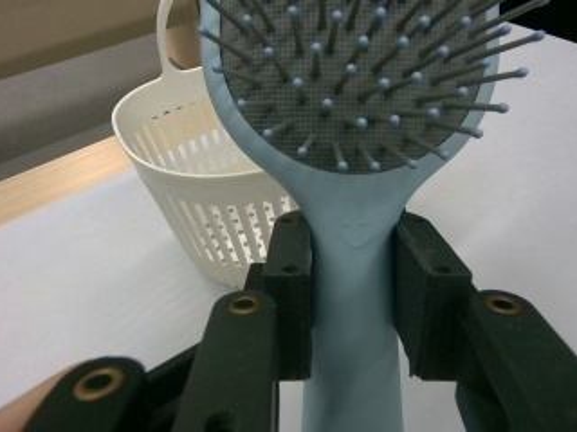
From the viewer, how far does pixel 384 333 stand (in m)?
0.091

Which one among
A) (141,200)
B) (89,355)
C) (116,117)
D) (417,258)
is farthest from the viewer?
(141,200)

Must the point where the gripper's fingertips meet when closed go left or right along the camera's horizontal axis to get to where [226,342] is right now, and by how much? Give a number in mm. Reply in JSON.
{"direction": "left", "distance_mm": 28}

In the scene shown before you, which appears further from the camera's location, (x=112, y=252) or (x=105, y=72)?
(x=105, y=72)

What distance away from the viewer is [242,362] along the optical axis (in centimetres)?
5.8

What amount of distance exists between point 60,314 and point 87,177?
168 mm

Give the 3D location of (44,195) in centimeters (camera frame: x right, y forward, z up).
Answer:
(-22.1, 37.0, 1.9)

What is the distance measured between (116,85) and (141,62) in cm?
25.0

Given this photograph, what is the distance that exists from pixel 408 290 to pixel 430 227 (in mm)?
17

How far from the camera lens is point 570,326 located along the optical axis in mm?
210

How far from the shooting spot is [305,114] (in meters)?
0.085

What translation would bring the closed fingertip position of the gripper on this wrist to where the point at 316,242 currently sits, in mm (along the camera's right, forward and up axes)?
(-11, -21, 2)

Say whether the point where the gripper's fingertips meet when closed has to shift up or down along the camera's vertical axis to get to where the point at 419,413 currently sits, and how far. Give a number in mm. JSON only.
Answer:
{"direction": "down", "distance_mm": 91}

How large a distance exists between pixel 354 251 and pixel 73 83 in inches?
92.29

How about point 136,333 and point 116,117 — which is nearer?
point 116,117

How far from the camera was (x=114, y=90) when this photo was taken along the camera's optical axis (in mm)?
1964

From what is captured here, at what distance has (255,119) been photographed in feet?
0.287

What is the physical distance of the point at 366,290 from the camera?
0.091 m

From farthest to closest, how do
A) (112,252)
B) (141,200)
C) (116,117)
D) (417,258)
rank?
(141,200) → (112,252) → (116,117) → (417,258)

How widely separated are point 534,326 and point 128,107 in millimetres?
218

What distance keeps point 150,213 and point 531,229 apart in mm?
279

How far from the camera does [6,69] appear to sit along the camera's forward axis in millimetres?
1376

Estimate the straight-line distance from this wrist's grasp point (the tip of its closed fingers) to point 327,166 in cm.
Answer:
3.3

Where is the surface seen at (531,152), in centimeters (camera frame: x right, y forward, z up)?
(20.3, 31.1, 5.4)

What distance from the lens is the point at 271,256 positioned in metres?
0.083

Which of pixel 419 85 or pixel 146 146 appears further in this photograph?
pixel 146 146

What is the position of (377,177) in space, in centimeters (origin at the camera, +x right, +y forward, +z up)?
(2.0, 8.6, 0.9)
